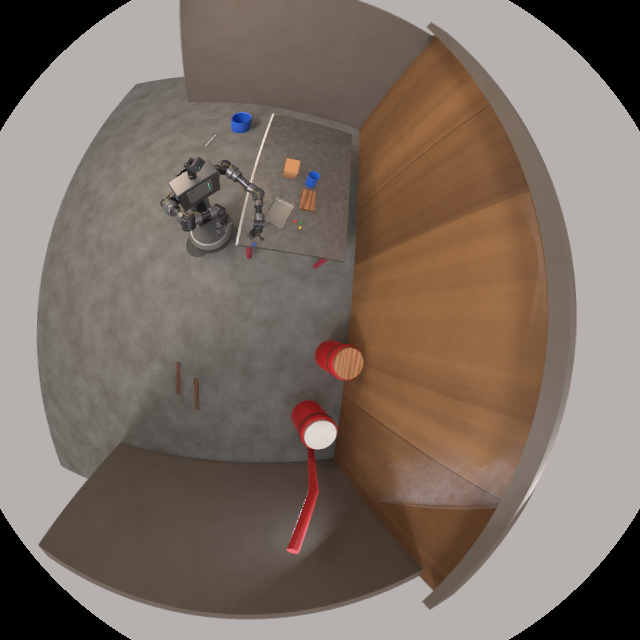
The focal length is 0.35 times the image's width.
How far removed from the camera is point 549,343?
60.8cm

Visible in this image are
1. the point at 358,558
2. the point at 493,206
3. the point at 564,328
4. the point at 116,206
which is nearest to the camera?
the point at 564,328

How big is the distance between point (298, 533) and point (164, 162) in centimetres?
452.8

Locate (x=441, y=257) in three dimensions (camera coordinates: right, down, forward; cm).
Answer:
(93.9, -48.3, 151.0)

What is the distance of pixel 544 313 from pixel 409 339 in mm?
1174

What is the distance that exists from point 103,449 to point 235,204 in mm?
4221

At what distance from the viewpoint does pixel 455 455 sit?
1.13 m

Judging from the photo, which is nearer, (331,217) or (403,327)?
(403,327)

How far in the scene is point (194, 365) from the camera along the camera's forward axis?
7.931 ft

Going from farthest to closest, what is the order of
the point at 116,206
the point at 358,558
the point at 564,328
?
the point at 116,206
the point at 358,558
the point at 564,328

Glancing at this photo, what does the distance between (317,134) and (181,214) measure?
2.00 m

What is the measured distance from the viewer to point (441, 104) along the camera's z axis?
4.021ft

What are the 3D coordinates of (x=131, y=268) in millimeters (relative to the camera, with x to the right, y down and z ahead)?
(-2445, -668, 2128)

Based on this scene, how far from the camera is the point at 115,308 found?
205.8 centimetres

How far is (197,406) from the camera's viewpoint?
2.39 m

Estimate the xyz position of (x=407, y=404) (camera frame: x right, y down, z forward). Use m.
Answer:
(0.748, 0.723, 1.724)

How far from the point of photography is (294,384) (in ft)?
9.19

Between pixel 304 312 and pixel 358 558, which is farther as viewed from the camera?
pixel 304 312

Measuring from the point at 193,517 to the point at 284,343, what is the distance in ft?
7.62

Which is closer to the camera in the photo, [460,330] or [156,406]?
[460,330]

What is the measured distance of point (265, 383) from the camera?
2689 mm

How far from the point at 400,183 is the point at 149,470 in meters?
4.50

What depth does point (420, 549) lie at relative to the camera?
3.366 ft
